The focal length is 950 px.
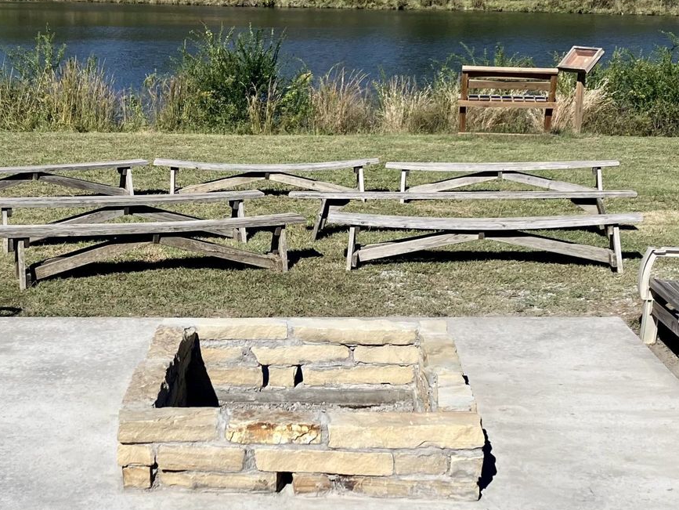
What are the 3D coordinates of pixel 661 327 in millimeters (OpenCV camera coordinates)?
(1927, 440, 5806)

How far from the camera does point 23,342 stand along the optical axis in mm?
5457

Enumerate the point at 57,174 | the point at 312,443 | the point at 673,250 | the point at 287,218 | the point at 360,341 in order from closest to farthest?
the point at 312,443, the point at 360,341, the point at 673,250, the point at 287,218, the point at 57,174

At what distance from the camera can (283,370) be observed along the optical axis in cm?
450

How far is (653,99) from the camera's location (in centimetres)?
1458

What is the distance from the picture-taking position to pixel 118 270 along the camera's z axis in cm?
705

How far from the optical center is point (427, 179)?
10.8 m

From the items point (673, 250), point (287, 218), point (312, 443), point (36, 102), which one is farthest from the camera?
point (36, 102)

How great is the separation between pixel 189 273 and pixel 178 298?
627 mm

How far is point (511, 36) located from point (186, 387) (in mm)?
29339

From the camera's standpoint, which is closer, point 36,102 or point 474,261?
point 474,261

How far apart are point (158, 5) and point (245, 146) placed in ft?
131

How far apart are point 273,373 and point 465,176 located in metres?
5.71

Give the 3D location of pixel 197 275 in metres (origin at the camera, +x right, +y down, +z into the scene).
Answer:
(-1.05, 0.15, 6.96)

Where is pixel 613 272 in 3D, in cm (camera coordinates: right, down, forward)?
(203, 13, 717)

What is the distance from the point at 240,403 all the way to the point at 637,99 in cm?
1166

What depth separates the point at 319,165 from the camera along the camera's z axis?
8536 mm

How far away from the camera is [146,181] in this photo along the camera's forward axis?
1042 centimetres

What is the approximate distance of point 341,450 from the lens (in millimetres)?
3675

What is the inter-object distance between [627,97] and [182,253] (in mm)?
9355

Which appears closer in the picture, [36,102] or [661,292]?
[661,292]

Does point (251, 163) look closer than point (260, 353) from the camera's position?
No

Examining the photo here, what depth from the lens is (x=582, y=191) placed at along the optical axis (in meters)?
7.90
